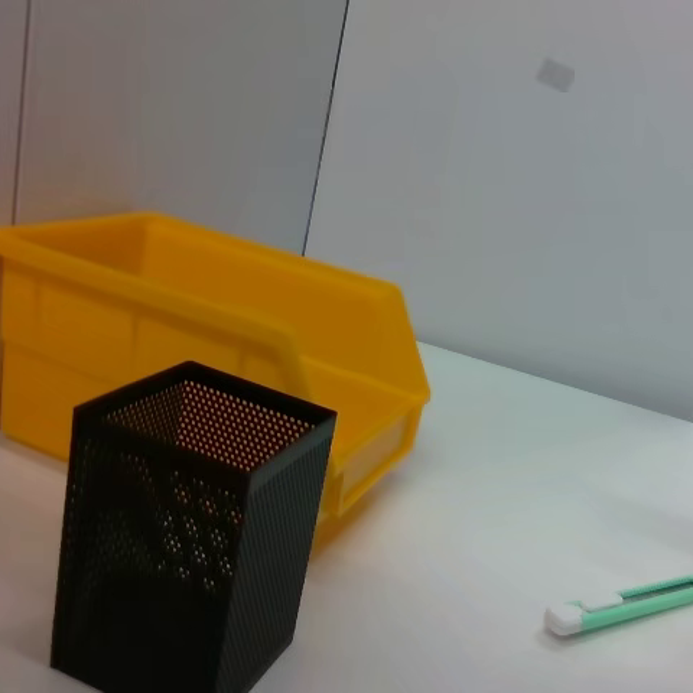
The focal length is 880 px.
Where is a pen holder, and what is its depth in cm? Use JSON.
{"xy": [198, 462], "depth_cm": 29.3}
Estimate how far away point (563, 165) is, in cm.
78.0
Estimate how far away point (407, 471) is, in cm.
56.9
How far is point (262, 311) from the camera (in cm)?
55.5
